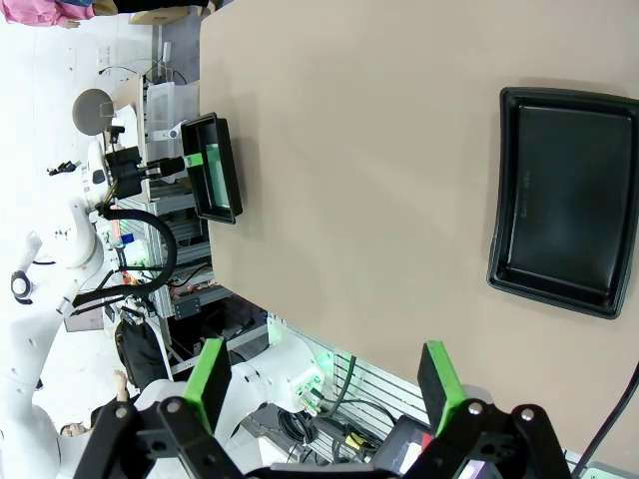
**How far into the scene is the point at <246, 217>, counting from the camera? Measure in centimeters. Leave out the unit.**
64.9

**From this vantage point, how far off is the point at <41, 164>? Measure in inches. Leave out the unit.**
86.1

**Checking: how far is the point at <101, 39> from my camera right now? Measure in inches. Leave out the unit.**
91.0

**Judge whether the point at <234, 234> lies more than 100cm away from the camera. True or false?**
false

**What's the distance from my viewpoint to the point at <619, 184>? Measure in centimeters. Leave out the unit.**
23.2

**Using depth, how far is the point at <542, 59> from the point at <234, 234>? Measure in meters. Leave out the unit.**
0.602

